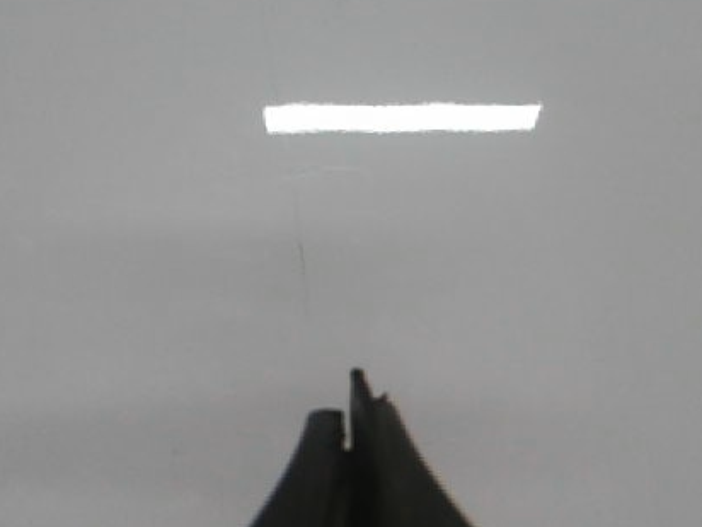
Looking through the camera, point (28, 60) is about 30 centimeters away.
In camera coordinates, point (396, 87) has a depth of 30 centimeters.
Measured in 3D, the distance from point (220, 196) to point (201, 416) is 8 centimeters.
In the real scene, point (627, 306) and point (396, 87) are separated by 12 centimeters, point to point.
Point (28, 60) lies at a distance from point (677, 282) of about 25 centimeters.
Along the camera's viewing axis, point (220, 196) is 31 centimeters out.
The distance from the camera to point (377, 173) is 31 centimeters.
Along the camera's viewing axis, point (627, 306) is 32 centimeters out.
